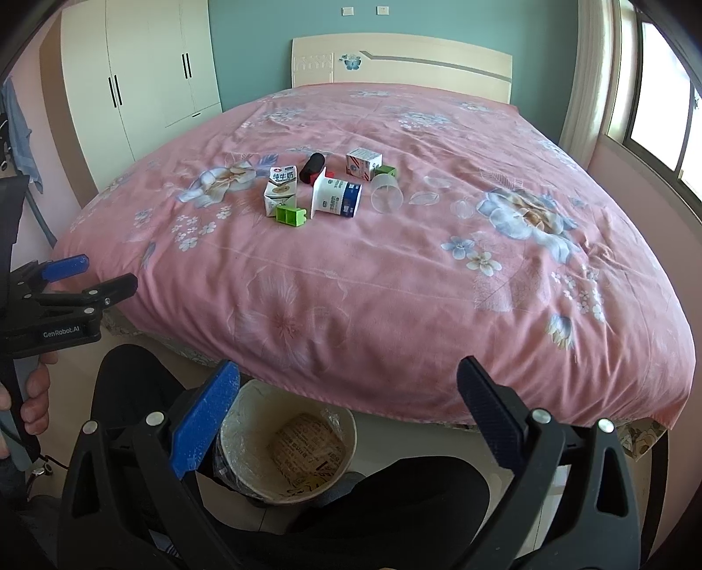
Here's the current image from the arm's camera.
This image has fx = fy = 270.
Q: how far the surface at (516, 361) from the small red-white box at pixel (363, 163)
Answer "NOT_FOUND" if you can't see it.
A: 0.407 m
Q: Give a pixel on a black cylinder, and its distance along the optical axis in m. Answer "NOT_FOUND" if you can't see it.
A: (314, 164), 0.477 m
Q: In this image, which is closer: the surface at (141, 202) or the green block at pixel (290, 215)? Answer "NOT_FOUND" if you can't see it.
A: The green block at pixel (290, 215)
Q: Locate a tipped white yogurt cup with one point. Answer "NOT_FOUND" if you can't see it.
A: (335, 198)
